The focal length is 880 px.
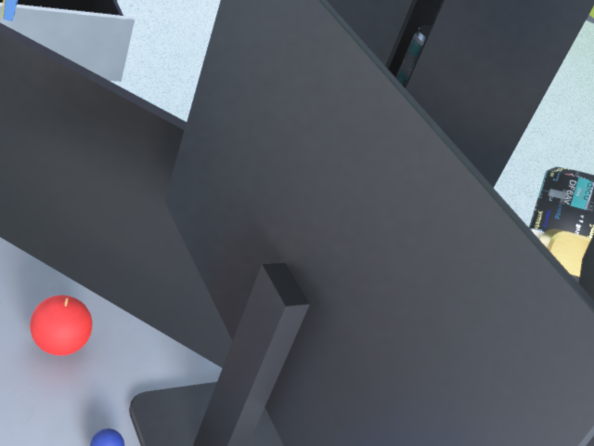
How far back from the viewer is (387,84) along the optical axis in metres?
0.68

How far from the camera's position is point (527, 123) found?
169.3cm

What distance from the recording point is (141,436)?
3.124 ft

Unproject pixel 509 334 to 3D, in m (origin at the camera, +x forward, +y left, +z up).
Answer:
(0.575, -0.138, -0.072)

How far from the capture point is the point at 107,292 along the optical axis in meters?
1.34

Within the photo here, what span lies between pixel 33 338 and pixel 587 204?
0.61m

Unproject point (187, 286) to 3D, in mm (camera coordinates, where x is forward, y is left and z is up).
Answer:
(1271, 160, -92)

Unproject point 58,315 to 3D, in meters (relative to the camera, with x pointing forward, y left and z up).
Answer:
(0.979, 0.267, -0.103)

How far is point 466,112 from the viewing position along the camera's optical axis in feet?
5.52

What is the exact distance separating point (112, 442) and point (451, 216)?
0.47 metres

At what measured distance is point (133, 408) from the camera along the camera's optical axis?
0.98m

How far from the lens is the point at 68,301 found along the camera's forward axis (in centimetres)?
99.7

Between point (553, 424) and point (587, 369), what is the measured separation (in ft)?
0.15

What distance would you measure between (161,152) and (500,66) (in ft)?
2.42

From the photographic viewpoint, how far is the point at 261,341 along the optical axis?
0.82 m

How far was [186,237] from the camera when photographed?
1026mm
